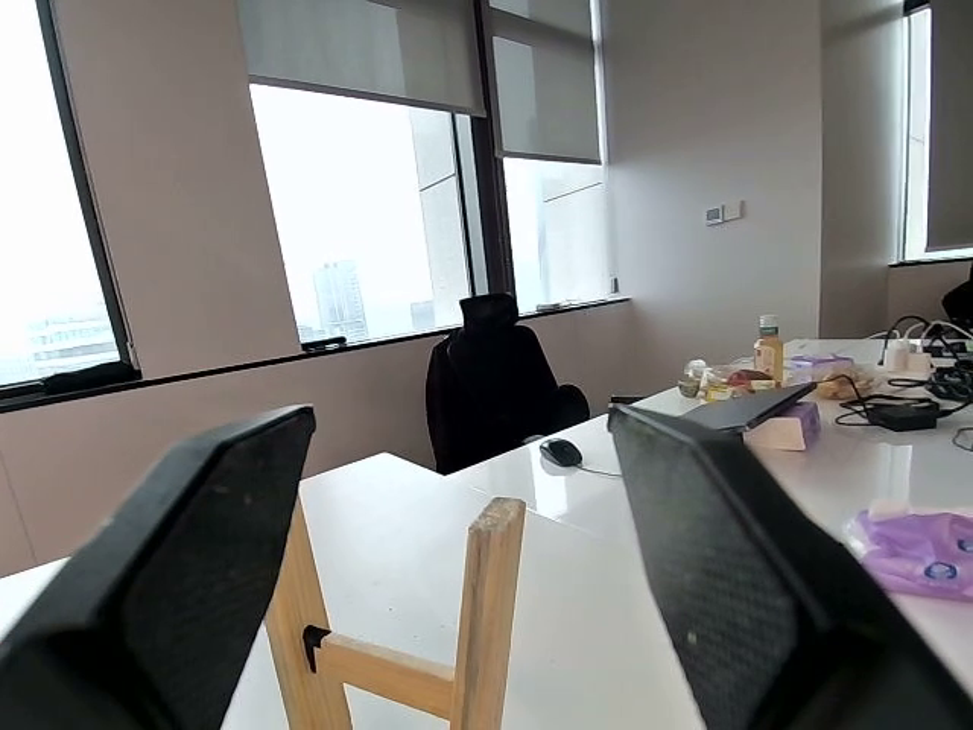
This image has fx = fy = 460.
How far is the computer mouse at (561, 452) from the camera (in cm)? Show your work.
Actual size ≈ 8.8 cm
Endpoints: (541, 442), (579, 461)
Size in the image = √((579 - 541)² + (461 - 442)²) = 42 px
Depth = focal length · actual size / size in the image = 460 · 8.8 / 42 = 96.4 cm
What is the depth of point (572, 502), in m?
0.726
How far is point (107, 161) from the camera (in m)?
1.276
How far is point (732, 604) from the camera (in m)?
0.062
